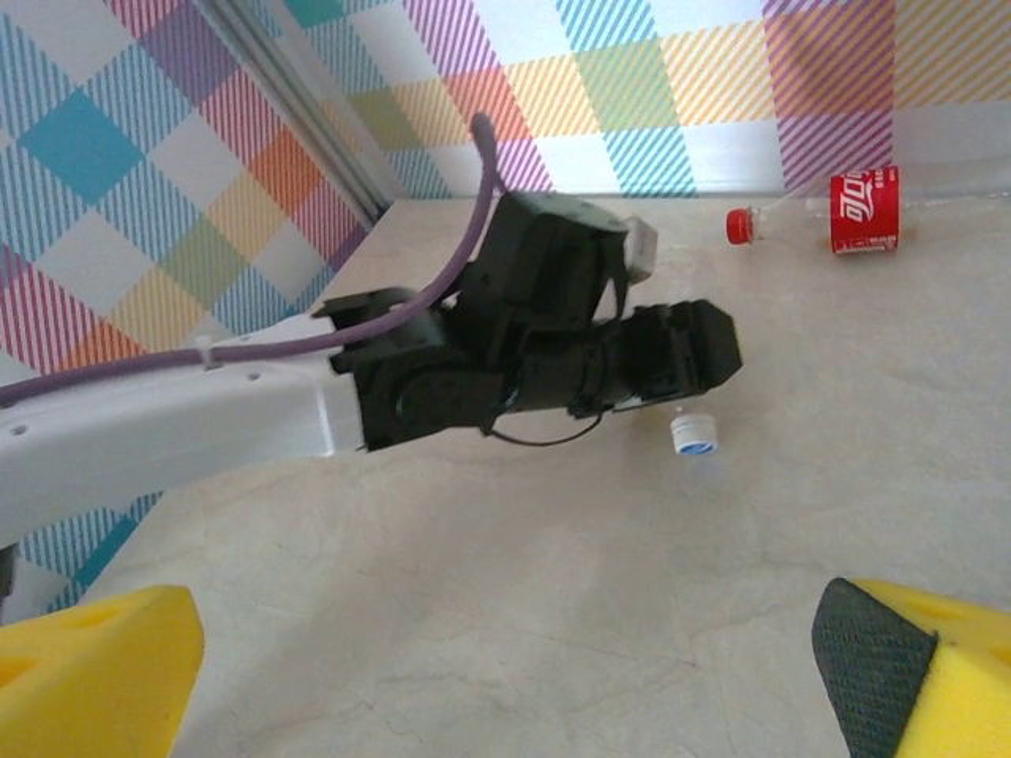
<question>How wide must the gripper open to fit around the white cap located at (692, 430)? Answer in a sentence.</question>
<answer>That'd be about 3.1 cm.</answer>
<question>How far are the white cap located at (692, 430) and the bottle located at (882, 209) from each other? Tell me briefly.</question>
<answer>About 21.9 cm apart.</answer>
